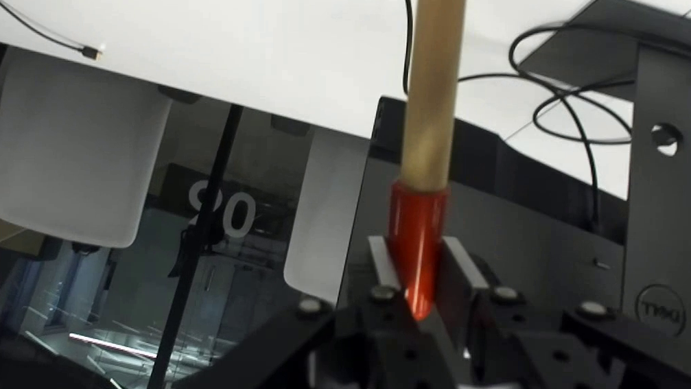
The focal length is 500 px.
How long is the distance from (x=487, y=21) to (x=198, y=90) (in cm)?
68.3

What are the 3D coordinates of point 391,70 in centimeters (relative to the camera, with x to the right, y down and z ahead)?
(7.4, -20.2, 83.4)

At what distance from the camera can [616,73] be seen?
2.263 ft

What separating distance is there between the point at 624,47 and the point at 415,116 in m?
0.596

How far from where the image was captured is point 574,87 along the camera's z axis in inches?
29.64

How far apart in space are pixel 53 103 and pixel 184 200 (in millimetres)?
3603

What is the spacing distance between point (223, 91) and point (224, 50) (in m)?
0.205

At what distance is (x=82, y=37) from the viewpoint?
0.983m

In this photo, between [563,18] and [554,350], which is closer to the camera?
[554,350]

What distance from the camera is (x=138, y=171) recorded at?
1412 millimetres

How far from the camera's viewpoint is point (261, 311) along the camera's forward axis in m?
5.120

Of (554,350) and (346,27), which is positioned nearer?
(554,350)

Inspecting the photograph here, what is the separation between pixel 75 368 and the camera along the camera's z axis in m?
4.507

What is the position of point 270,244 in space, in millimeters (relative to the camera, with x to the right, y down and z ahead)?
(-779, 516, 5133)

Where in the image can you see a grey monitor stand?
(664, 206)

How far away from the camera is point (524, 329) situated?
11.2 centimetres

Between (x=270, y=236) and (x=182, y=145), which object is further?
(x=270, y=236)

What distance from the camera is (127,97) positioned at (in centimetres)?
141.2
